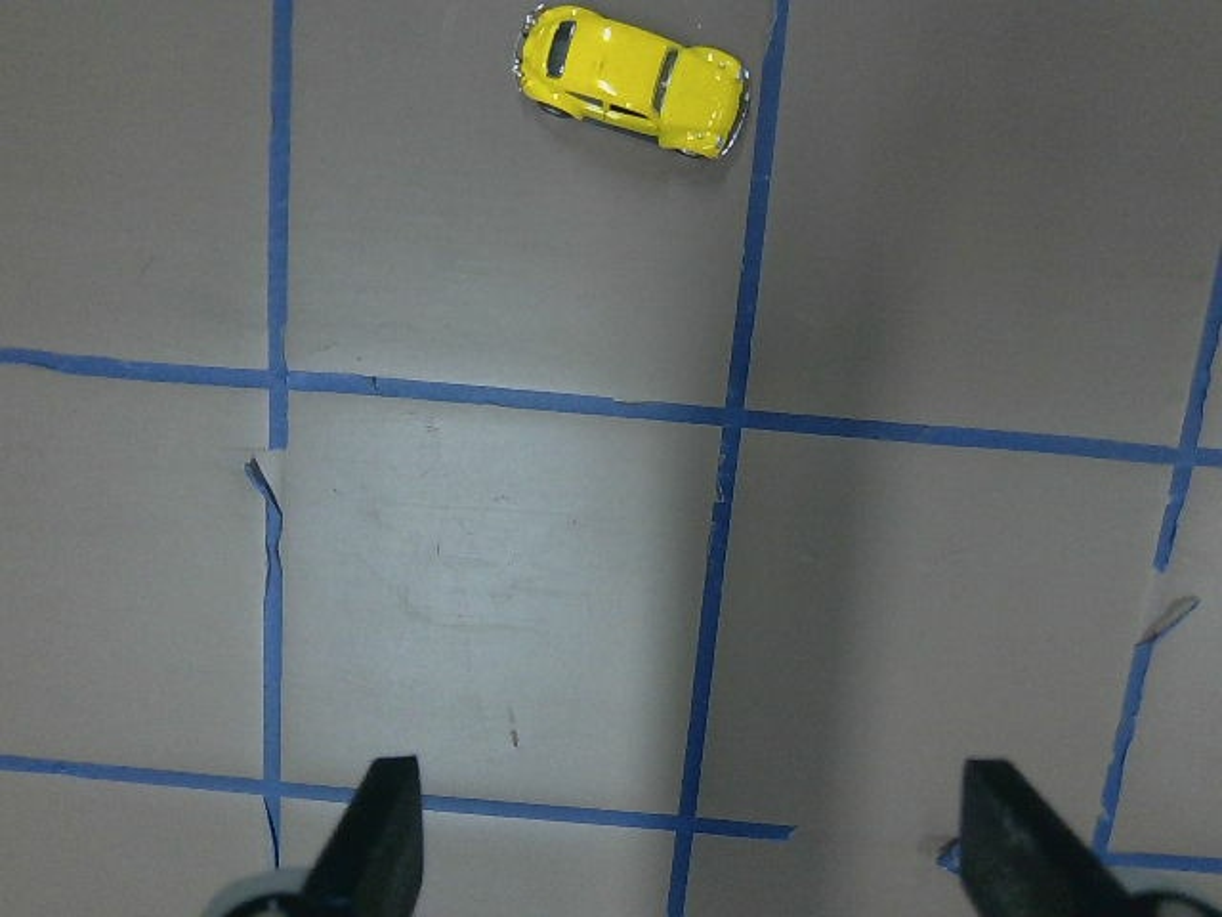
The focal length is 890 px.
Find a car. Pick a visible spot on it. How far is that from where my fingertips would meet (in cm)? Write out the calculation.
Where the fingertips would meet: pixel (684, 779), depth ≈ 16.0 cm
Car: pixel (596, 67), depth ≈ 40.8 cm
Ahead = object depth - fingertip depth = 40.8 - 16.0 = 24.8 cm
Right of the fingertips ≈ -2.1 cm
Down from the fingertips ≈ -23.9 cm
Distance = sqrt(ahead^2 + right^2 + down^2) = sqrt(24.8^2 + (-2.1)^2 + (-23.9)^2) = 34.5 cm
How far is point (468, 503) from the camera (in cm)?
48.1
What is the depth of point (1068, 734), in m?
0.502
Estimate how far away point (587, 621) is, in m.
0.493
